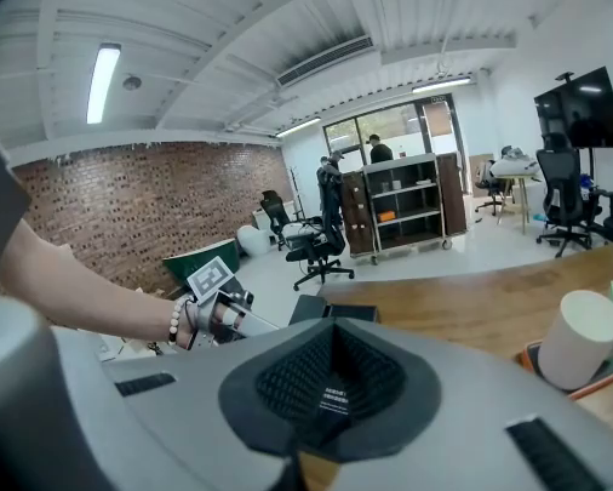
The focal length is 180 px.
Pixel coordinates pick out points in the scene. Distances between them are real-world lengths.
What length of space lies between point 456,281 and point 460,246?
1.766 meters

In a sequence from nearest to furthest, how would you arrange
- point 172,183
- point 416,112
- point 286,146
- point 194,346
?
point 194,346 < point 172,183 < point 416,112 < point 286,146

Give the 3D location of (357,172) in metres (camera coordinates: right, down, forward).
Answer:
(0.456, -0.658, 1.518)

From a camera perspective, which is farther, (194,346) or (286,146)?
(286,146)

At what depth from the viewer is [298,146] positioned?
4315 millimetres

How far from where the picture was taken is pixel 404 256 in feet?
5.800

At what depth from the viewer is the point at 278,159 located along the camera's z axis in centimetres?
447.4

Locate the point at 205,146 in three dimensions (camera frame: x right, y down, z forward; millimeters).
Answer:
(-1890, -1756, 2892)

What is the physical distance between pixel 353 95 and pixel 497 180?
315.6 centimetres

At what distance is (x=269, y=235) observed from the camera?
11.616 feet

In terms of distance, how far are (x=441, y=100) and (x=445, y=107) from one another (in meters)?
0.186

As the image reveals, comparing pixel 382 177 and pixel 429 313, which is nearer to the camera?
pixel 429 313

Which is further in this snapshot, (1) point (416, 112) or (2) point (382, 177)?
(1) point (416, 112)

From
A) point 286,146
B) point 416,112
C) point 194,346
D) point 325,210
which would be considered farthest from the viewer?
point 286,146

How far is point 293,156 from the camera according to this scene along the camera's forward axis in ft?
14.639

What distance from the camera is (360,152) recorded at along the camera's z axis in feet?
12.658

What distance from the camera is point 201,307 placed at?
237mm

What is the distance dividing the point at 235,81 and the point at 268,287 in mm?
2798

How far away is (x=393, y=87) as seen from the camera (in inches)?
107.34

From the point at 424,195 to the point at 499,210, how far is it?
1623 millimetres

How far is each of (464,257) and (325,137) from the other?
3.991 meters

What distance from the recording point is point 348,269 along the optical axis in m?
1.755

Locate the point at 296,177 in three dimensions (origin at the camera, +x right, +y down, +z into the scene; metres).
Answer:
(-0.296, -1.774, 4.606)
